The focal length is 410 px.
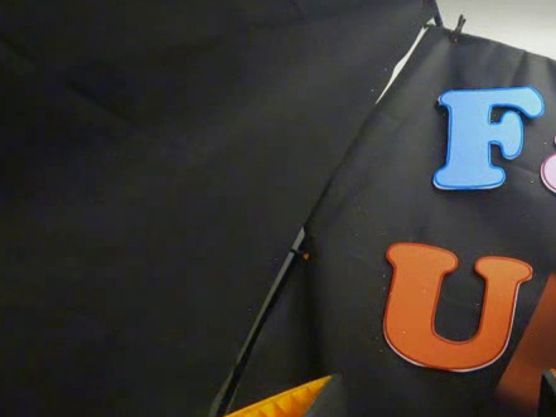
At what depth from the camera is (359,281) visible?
831 mm

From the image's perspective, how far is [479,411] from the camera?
636mm

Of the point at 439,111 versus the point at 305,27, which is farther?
the point at 439,111

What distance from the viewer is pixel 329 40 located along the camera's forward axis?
75.1 cm

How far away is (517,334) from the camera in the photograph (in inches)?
26.75

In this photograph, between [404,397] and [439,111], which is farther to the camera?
[439,111]

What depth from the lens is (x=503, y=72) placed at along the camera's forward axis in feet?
2.89

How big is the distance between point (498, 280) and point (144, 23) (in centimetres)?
83.2

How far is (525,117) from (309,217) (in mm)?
585

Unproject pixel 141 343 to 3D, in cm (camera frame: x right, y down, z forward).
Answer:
(-26.3, 25.6, 65.6)

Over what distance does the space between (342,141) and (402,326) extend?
479 mm

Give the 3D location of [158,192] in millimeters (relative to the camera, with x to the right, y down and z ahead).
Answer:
(-190, -26, 609)

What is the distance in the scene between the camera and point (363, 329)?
0.80m

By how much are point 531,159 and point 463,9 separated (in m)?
1.43

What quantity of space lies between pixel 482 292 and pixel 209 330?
0.57 meters

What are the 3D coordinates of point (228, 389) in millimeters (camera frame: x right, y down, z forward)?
(-160, 482, 896)

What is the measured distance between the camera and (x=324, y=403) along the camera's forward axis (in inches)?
5.30

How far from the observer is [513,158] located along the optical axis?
789 millimetres

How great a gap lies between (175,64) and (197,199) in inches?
9.51

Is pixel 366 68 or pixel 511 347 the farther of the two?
pixel 366 68

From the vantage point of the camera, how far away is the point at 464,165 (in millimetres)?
824
